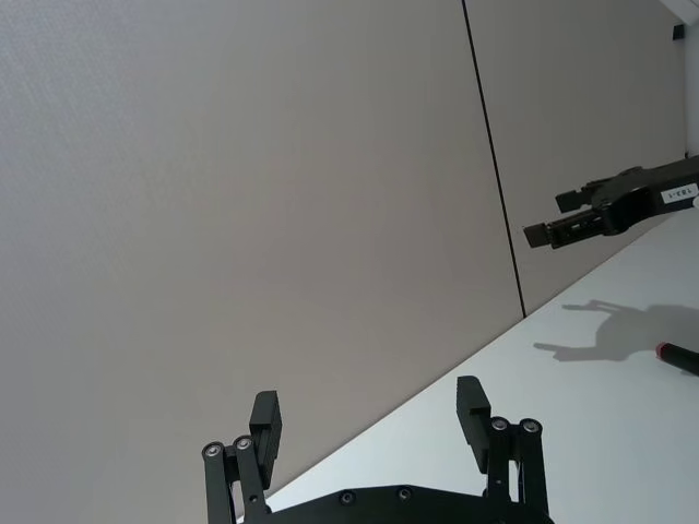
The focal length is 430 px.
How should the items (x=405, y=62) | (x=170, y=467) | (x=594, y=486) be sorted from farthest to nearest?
(x=405, y=62), (x=170, y=467), (x=594, y=486)

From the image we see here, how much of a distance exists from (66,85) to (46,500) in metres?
0.271

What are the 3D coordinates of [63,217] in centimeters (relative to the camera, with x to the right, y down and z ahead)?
(-18.3, -2.4, 27.1)

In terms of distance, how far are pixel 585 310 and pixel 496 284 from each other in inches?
4.53

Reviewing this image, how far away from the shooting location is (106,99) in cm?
27.5

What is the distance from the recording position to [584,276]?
0.557 metres

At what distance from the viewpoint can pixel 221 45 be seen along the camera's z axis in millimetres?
305

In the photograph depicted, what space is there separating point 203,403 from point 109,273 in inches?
4.73

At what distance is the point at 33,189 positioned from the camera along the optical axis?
0.860 feet

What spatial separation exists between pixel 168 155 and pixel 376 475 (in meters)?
0.300

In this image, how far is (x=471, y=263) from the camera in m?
0.451

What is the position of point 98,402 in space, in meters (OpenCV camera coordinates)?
(-0.173, 0.101, 0.293)

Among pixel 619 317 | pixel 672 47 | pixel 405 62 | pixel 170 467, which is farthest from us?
pixel 672 47

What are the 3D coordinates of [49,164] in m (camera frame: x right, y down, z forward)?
(-0.187, -0.057, 0.265)

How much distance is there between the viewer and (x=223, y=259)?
0.324m

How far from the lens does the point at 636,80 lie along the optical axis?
0.557 metres

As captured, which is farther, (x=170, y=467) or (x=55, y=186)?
(x=170, y=467)

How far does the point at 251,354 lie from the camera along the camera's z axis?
0.344 metres

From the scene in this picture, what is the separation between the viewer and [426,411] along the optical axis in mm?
411

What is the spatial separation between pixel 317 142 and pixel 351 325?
0.530 feet

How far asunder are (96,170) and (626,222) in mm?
368

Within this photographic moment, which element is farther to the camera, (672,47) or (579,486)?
(672,47)

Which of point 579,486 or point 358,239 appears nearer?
point 579,486
